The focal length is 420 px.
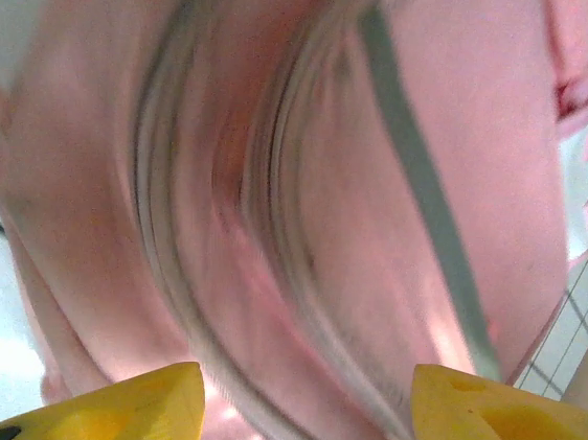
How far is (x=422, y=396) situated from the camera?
8.4 centimetres

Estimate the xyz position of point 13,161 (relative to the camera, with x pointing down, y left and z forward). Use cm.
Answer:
(-1.9, 9.4, 13.8)

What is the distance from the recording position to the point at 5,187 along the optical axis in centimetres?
13.7

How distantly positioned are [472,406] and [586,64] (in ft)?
0.605

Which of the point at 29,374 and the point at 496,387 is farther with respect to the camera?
the point at 29,374

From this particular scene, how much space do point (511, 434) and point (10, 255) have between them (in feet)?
0.534

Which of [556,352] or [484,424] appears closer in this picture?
[484,424]

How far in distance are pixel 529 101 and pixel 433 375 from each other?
0.139m

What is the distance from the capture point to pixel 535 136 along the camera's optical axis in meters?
0.177

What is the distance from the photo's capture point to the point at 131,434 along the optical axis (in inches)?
2.41

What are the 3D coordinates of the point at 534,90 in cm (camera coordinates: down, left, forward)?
(-5.4, -9.9, 17.0)

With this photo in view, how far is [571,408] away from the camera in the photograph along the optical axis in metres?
0.068

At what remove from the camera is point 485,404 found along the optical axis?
0.070 meters

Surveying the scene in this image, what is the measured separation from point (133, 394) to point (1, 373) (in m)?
0.122

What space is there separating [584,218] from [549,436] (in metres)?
0.229

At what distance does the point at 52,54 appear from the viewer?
0.139 m

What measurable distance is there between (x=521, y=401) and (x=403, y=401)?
84 millimetres

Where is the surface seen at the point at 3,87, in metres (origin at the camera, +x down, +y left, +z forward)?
(-0.043, 0.094, 0.136)

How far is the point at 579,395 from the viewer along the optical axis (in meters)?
0.650

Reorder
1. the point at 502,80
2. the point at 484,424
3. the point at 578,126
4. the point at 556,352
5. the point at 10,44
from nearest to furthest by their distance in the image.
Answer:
the point at 484,424 < the point at 10,44 < the point at 502,80 < the point at 578,126 < the point at 556,352

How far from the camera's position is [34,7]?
13.5 centimetres

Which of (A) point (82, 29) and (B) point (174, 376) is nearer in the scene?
(B) point (174, 376)

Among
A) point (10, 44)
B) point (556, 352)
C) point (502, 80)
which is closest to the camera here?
point (10, 44)
